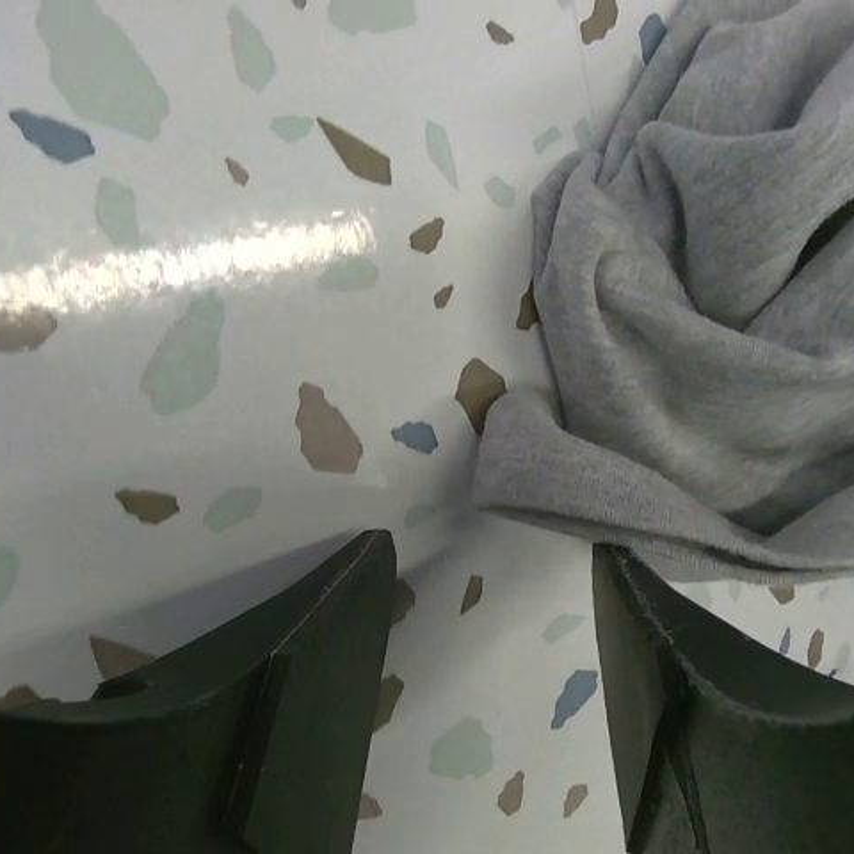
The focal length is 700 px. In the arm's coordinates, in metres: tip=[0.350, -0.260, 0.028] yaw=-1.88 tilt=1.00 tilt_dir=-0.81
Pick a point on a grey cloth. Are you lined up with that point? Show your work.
Grey cloth: at (812, 267)
Spot straight below the gripper: (446, 535)
Offset right in the image ~ 0.056 m
Offset up in the image ~ 0.061 m
Image right, in the arm's axes = (cos(yaw), sin(yaw)) = (cos(-1.88), sin(-1.88)) = (-0.304, -0.953)
Image up, in the arm's axes = (-sin(yaw), cos(yaw)) = (0.953, -0.304)
Move = offset right * image right + offset up * image up = 0.056 * (-0.304, -0.953) + 0.061 * (0.953, -0.304) = (0.041, -0.072) m
Target = tip + move = (0.350, -0.260) + (0.041, -0.072) = (0.391, -0.332) m
Distance to move = sqrt(0.041**2 + (-0.072)**2) = 0.083 m
Lined up (within 0.02 m)? 0.083 >= 0.02, so no
